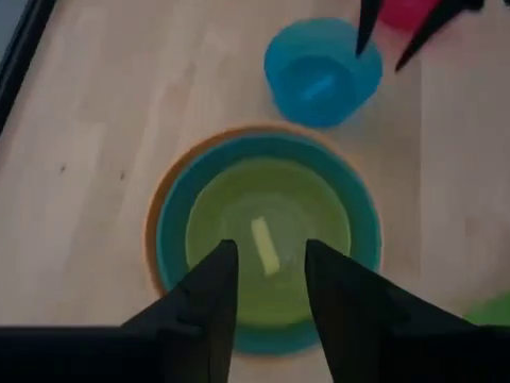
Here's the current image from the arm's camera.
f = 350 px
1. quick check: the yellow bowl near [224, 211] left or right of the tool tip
I'm going with left.
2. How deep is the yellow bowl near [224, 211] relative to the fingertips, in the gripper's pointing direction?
15.3 centimetres more.
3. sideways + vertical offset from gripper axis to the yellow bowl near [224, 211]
Shift 2.5 centimetres to the left and 4.9 centimetres down.
